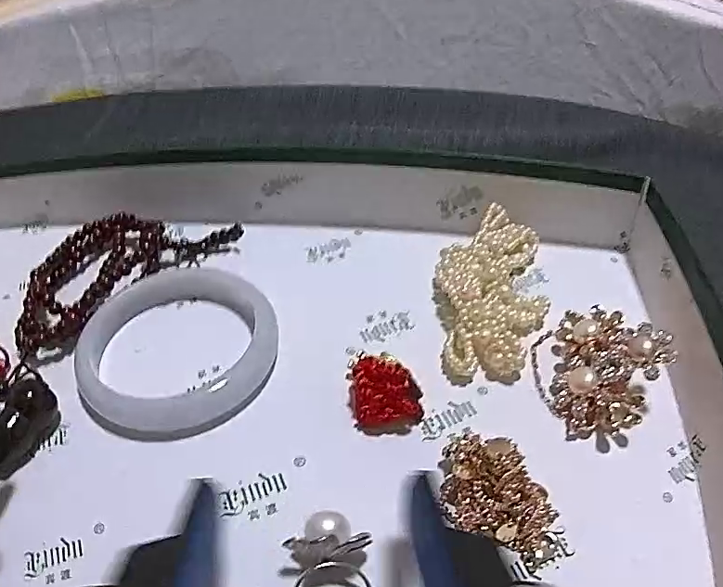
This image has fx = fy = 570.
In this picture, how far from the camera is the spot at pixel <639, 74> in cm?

Maybe 36.7 centimetres.

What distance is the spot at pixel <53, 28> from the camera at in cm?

Close to 44.1 centimetres.

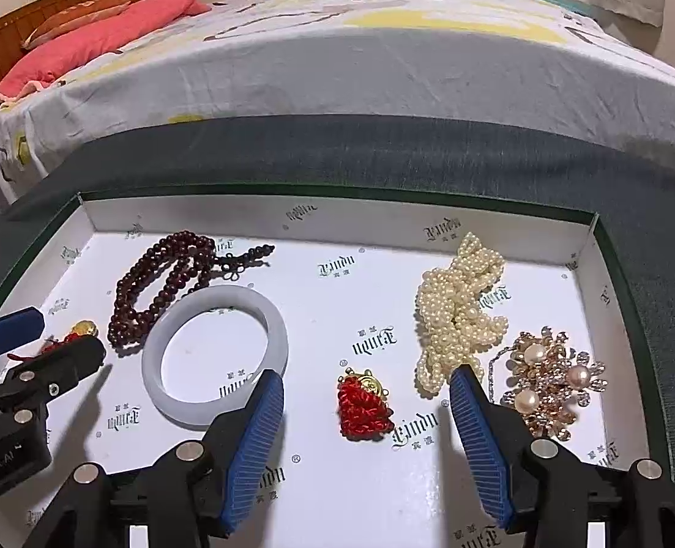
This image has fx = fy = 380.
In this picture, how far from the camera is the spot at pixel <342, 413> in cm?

Maybe 13.0 centimetres.

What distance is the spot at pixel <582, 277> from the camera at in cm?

Close to 15.9 centimetres.

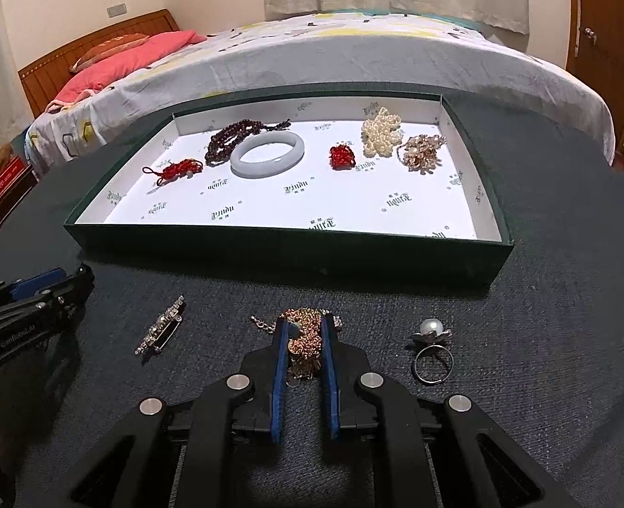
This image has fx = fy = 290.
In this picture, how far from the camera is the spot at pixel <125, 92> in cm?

Maybe 56.7 centimetres.

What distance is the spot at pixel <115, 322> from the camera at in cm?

Close to 15.4 centimetres.

